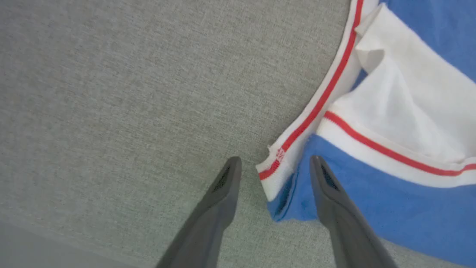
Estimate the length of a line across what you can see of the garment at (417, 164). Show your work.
Actual span ≈ 12.6 cm
Edge pixels: (397, 243), (444, 60)
Apparent span = √((444 − 397)² + (243 − 60)²) = 189 px
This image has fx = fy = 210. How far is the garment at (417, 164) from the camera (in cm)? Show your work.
Depth = focal length × actual span ÷ apparent span = 210 × 12.6 ÷ 189 = 14.0 cm
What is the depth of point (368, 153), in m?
0.13
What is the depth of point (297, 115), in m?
0.13
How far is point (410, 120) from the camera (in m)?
0.12
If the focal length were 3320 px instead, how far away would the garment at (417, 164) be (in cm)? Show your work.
Depth = focal length × actual span ÷ apparent span = 3320 × 12.6 ÷ 189 = 221.3 cm
